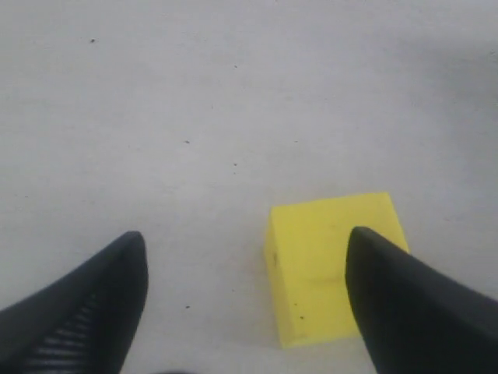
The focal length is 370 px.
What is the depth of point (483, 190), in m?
0.267
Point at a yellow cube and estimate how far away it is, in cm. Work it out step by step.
Location: (308, 233)
Opposite edges: (329, 199), (349, 336)
Apparent span = sqrt((349 - 329)^2 + (336 - 199)^2) = 138 px
Actual span: about 6.4 cm
Distance from the camera = focal length * actual span / apparent span = 370 * 6.4 / 138 = 17.2 cm
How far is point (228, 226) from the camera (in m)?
0.249
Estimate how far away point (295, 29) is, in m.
0.346
